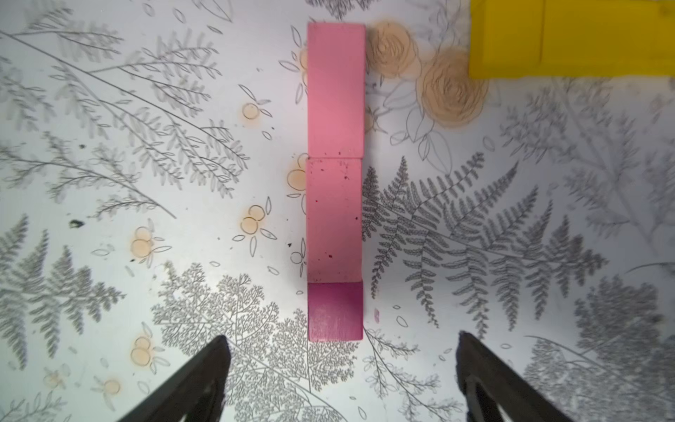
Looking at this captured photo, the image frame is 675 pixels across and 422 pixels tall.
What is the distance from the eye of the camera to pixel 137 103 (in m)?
0.128

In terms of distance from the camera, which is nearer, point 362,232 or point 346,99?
point 346,99

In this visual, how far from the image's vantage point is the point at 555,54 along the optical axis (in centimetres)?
12.2

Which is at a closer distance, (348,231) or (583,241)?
(348,231)

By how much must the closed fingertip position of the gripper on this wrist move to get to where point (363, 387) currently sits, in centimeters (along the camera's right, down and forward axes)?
(1.3, 4.9, 5.1)

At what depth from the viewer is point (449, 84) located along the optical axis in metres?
0.134

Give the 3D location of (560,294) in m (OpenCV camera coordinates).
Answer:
(0.137, 0.048, 0.147)

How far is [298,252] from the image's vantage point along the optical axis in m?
0.138

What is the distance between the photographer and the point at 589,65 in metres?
0.124

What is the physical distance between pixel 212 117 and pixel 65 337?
0.145 metres

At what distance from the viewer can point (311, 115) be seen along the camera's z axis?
0.118 m

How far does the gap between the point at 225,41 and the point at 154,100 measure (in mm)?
49

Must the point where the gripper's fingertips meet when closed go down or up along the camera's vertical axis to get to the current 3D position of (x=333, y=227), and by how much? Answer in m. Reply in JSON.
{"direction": "up", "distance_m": 0.043}

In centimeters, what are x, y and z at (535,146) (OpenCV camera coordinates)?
(11.5, -3.6, 13.9)

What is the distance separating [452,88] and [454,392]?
17.2 centimetres

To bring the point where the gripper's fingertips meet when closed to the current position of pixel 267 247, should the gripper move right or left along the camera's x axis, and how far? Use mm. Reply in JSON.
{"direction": "left", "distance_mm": 43}

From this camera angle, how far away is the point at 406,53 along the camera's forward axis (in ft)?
0.433

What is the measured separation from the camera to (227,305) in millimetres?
139

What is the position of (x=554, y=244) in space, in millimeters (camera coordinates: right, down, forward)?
(130, 18, 144)

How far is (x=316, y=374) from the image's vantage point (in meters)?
0.144

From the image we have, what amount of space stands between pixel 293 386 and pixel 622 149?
9.41 inches

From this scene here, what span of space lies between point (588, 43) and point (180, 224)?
0.775ft

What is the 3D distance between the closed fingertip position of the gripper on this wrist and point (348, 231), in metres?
0.050

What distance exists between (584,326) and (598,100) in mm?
129
